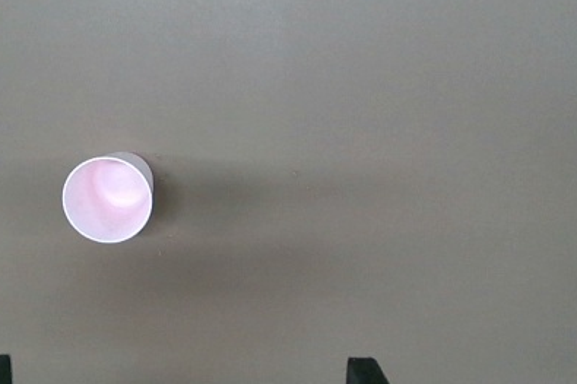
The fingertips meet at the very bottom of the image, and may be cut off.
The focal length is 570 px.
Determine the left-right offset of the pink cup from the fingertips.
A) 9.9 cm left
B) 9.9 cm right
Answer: A
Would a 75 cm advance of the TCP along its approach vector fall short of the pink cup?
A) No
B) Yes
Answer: A
